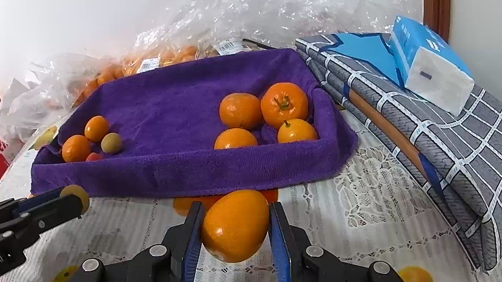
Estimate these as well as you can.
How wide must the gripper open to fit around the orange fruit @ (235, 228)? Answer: 3.2 cm
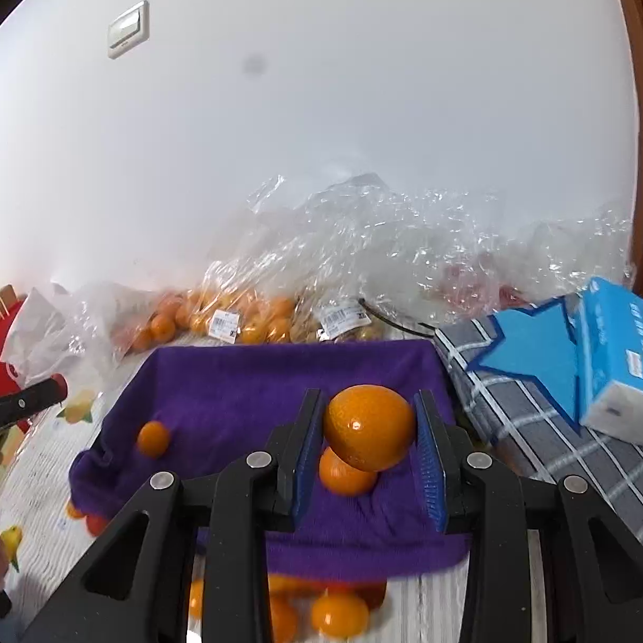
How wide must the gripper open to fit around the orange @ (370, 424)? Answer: 3.1 cm
